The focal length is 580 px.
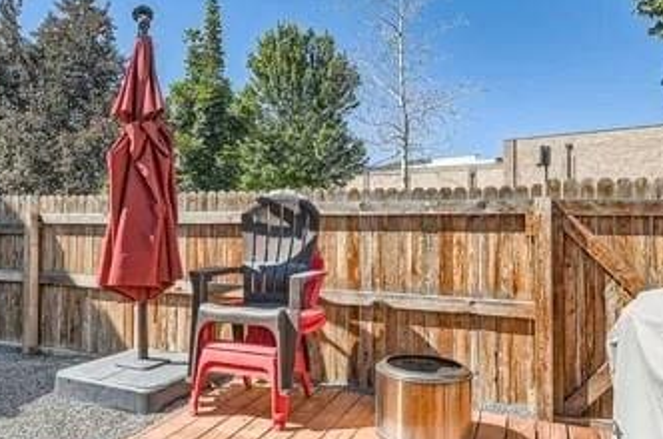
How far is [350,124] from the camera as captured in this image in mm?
20533

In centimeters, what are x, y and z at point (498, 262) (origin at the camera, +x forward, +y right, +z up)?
(403, 108, -28)

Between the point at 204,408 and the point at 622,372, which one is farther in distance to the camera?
the point at 204,408

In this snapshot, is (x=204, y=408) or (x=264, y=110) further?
(x=264, y=110)

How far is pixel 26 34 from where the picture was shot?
12386 mm

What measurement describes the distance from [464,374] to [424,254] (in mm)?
1095

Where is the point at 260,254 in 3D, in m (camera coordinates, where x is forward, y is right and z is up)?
(4.26, -0.54, -0.26)

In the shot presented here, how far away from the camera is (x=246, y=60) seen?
21.4 m

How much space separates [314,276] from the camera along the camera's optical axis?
3.73m

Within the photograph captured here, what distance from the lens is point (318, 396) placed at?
162 inches

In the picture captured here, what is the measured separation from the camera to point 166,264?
397 centimetres

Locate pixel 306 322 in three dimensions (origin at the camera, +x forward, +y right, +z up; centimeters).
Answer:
(370, -18, -65)

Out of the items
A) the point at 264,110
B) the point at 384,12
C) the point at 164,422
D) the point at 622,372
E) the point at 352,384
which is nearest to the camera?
the point at 622,372

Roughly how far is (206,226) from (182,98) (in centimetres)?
1470

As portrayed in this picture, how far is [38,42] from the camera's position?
12322 mm

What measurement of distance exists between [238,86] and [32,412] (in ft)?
61.9

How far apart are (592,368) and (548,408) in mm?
371

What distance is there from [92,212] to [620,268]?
13.5 feet

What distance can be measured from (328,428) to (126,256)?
1.73m

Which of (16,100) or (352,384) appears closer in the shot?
(352,384)

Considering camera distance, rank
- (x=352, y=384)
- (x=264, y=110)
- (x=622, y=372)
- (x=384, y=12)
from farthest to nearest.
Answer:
(x=264, y=110), (x=384, y=12), (x=352, y=384), (x=622, y=372)

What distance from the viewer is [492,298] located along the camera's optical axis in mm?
4032

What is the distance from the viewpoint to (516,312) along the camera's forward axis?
155 inches
